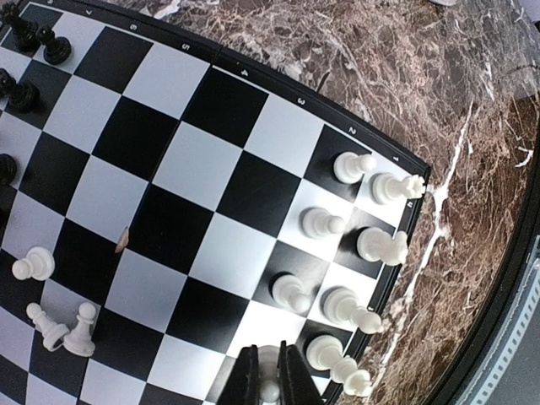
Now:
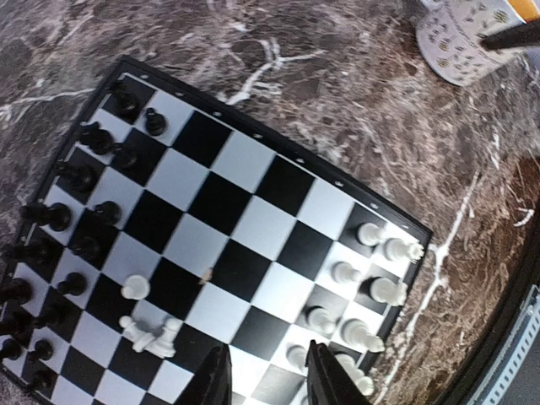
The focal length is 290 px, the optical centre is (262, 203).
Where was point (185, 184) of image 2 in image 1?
[90, 117]
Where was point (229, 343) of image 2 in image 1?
[166, 332]
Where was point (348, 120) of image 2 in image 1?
[310, 30]
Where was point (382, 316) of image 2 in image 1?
[375, 281]
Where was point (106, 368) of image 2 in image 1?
[28, 371]
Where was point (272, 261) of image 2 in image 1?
[214, 213]
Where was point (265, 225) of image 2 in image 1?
[200, 162]
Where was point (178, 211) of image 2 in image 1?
[83, 154]
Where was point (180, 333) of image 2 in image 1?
[100, 322]
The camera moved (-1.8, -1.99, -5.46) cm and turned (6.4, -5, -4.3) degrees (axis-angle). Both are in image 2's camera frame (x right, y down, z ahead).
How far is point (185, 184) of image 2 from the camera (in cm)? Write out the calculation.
Match in image 1: (90, 117)
Lens distortion: too large to triangulate
Estimated depth ≈ 18.1 cm
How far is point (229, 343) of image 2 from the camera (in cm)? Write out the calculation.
Match in image 1: (166, 332)
Lens distortion: too large to triangulate
Estimated depth ≈ 17.4 cm
